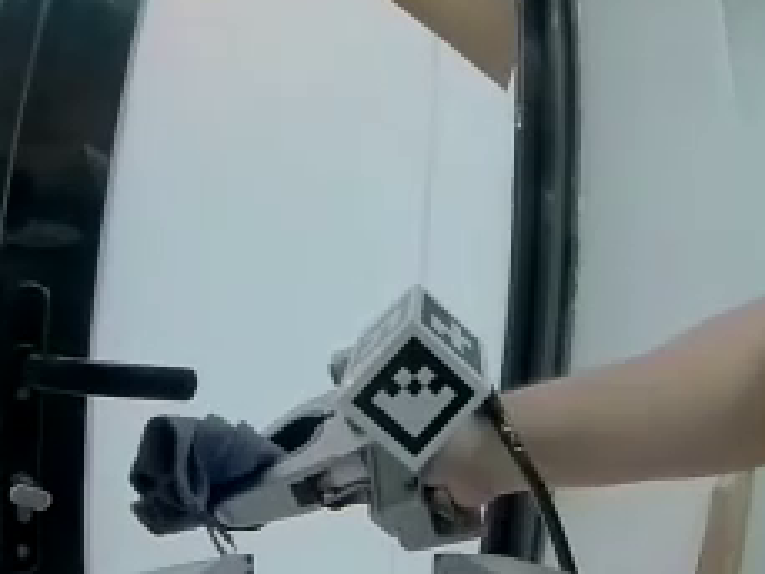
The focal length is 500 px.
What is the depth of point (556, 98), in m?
0.837
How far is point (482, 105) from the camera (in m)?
0.726
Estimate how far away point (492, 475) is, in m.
0.315
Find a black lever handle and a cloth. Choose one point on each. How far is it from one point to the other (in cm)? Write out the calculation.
Black lever handle: at (55, 375), depth ~ 29.8 cm
Cloth: at (188, 465), depth ~ 30.8 cm
Gap in the image plane ~ 10.3 cm
Depth gap = 30.8 - 29.8 = 1.0 cm
Total distance = sqrt(gap in the image plane**2 + depth gap**2) = sqrt(10.3**2 + 1.0**2) = 10.3 cm
